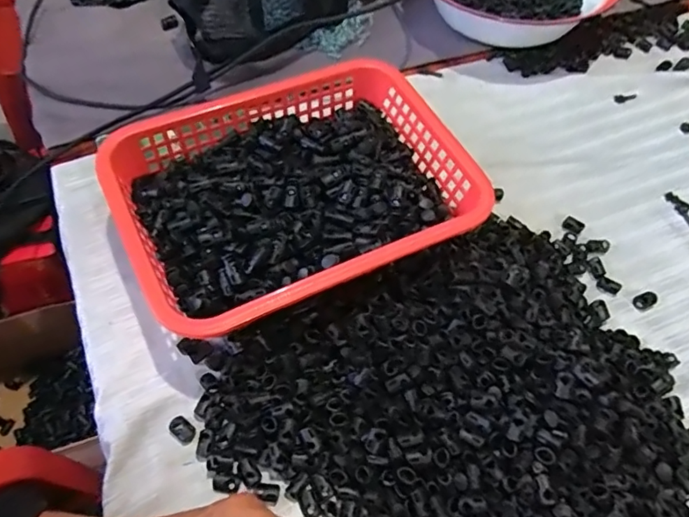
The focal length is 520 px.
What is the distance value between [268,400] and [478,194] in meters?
0.247

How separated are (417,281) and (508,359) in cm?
9.8

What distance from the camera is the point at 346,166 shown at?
1.574 ft

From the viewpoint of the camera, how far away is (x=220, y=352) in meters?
0.435

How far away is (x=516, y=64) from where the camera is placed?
666 mm

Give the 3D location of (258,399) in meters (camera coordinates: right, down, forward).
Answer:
(-0.067, 0.111, 0.401)

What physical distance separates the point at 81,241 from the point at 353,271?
0.864 feet

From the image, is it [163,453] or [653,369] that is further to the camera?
[653,369]

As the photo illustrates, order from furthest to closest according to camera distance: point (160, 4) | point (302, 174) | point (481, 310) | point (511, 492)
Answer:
1. point (160, 4)
2. point (302, 174)
3. point (481, 310)
4. point (511, 492)

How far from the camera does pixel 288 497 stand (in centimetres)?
38.4

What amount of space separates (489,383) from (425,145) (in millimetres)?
233

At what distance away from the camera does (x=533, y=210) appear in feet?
1.801

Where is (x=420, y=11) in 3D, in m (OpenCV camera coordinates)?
(0.097, -0.317, 0.693)

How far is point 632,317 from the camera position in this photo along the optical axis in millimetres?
492

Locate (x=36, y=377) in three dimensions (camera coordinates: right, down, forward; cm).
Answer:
(-52.9, 20.5, 86.9)

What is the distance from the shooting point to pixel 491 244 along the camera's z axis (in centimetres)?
49.3

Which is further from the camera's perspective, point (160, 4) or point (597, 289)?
point (160, 4)

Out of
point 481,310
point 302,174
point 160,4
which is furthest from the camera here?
point 160,4

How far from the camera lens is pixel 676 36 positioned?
2.353 ft

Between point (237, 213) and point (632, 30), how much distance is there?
602 millimetres

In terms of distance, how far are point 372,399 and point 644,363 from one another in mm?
237

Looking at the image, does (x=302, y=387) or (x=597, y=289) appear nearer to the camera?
(x=302, y=387)

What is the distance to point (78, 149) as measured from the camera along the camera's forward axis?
1.739ft
